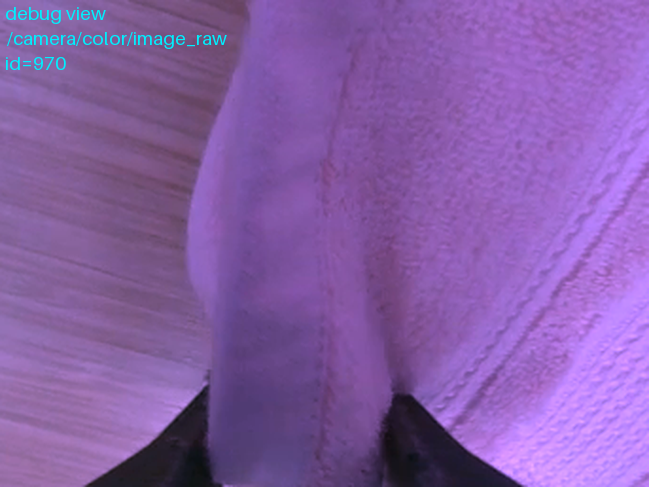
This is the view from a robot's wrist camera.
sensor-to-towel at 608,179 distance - 0.117 m
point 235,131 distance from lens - 0.113 m
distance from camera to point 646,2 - 0.104 m
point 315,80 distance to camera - 0.109 m
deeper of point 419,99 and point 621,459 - Point 621,459
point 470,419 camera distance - 0.143 m
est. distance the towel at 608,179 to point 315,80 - 0.048 m
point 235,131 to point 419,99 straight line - 0.028 m
